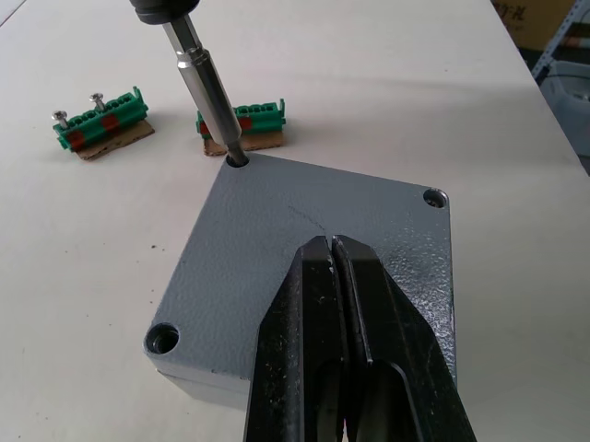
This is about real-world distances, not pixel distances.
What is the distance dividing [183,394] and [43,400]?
50 millimetres

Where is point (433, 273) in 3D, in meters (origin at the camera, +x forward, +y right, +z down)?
(0.103, 0.039, 0.015)

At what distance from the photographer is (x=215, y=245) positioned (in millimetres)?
104

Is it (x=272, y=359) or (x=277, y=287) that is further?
(x=277, y=287)

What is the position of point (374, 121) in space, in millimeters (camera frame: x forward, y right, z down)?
(223, 48, -61)

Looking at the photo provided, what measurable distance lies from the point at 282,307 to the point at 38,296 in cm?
13.0

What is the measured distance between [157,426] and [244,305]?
0.070m

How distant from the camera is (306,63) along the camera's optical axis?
253mm

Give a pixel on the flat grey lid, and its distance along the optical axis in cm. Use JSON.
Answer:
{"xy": [387, 230], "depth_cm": 11.0}

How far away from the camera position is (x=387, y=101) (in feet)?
0.766

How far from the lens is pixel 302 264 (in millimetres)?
84

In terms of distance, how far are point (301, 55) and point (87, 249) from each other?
0.189 metres

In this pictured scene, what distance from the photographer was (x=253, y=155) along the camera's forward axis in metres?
0.124

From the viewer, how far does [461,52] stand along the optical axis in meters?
0.271

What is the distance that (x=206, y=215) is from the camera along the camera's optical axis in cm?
11.0

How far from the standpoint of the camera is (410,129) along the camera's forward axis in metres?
0.220

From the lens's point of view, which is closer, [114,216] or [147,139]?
[114,216]

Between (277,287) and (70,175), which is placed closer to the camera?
(277,287)
